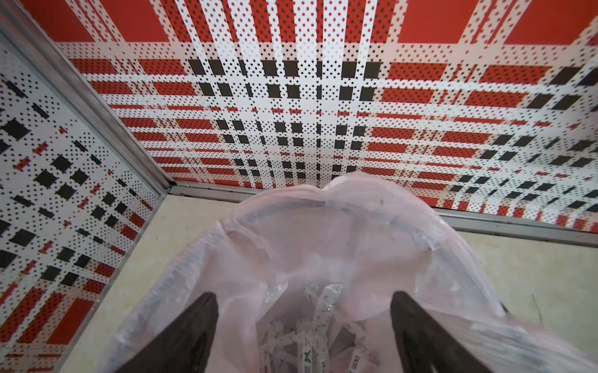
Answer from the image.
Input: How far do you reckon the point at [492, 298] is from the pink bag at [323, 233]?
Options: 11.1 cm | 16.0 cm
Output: 11.1 cm
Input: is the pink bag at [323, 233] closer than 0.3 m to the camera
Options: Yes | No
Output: Yes
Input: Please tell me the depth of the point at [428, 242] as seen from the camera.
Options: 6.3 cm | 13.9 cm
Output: 13.9 cm
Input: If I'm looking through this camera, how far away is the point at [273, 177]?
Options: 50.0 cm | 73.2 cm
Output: 50.0 cm
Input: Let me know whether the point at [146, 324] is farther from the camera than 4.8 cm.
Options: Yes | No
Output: Yes
